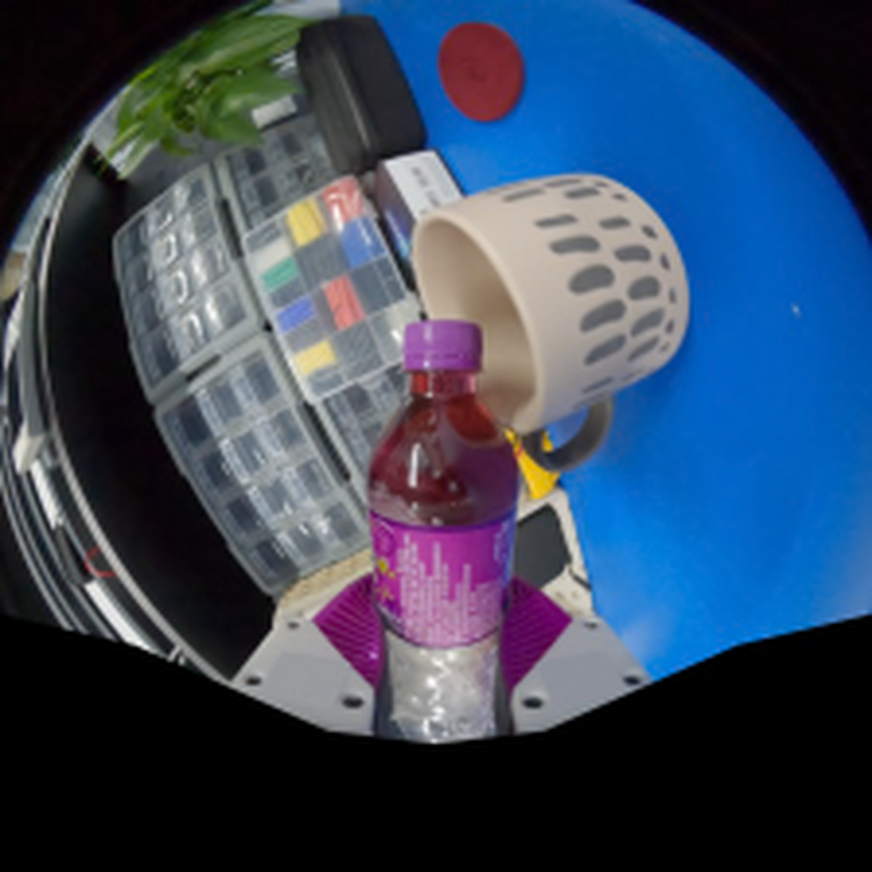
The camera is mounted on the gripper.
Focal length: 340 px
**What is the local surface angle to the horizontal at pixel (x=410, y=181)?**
90 deg

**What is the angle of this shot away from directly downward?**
82 deg

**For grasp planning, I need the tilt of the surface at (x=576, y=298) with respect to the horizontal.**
85 deg

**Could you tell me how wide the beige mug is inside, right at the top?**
3.3 in

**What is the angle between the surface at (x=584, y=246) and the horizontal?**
86 deg

